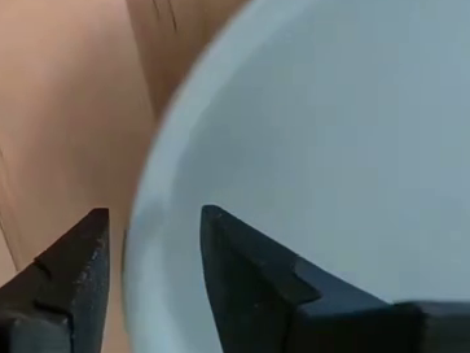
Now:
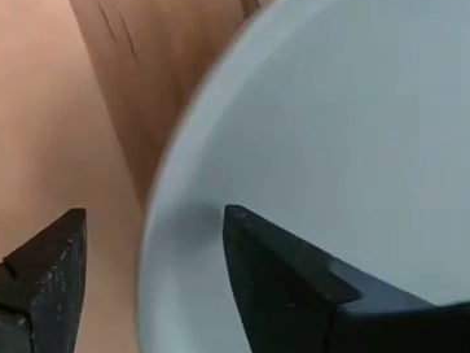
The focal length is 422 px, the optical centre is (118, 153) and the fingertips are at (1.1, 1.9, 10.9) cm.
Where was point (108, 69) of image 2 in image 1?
[149, 43]
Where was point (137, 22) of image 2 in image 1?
[182, 1]
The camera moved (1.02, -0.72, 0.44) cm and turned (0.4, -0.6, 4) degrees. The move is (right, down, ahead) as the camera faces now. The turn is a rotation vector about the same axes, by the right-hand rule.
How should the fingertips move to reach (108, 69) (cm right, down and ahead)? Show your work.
In image 1: (149, 43)
Lens distortion: small
Without the rotation = (149, 43) rotated by (-0.4, 0.6, -4) degrees = (146, 44)
Parallax in x = 146 - 108 = 38 px
Pixels from centre = 146 - 118 = 28 px
Depth = (focal length · move right - pixels from centre · move ahead) / parallax = (422 · 1.02 - 28 · 0.44) / 38 = (430.44 - 12.32) / 38 = 418.12 / 38 = 11.0 cm
Right of the camera = (x - centre x) · depth / focal length = (108 - 118) · 11.0 / 422 = -0.3 cm
Down from the camera = (y - centre y) · depth / focal length = (69 - 153) · 11.0 / 422 = -2.2 cm
Offset = (right, down, depth) - fingertips = (-0.3, -2.2, 11.0) - (1.1, 1.9, 10.9) = (-1.4, -4.1, 0.1) cm
Between the fingers? no
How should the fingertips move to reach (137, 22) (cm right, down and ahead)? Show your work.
In image 1: (182, 1)
Lens distortion: small
Without the rotation = (182, 1) rotated by (-0.4, 0.6, -4) degrees = (176, 0)
Parallax in x = 176 - 137 = 39 px
Pixels from centre = 176 - 118 = 58 px
Depth = (focal length · move right - pixels from centre · move ahead) / parallax = (422 · 1.02 - 58 · 0.44) / 39 = (430.44 - 25.52) / 39 = 404.92 / 39 = 10.4 cm
Right of the camera = (x - centre x) · depth / focal length = (137 - 118) · 10.4 / 422 = 0.5 cm
Down from the camera = (y - centre y) · depth / focal length = (22 - 153) · 10.4 / 422 = -3.2 cm
Offset = (right, down, depth) - fingertips = (0.5, -3.2, 10.4) - (1.1, 1.9, 10.9) = (-0.6, -5.1, -0.5) cm
Between the fingers? no
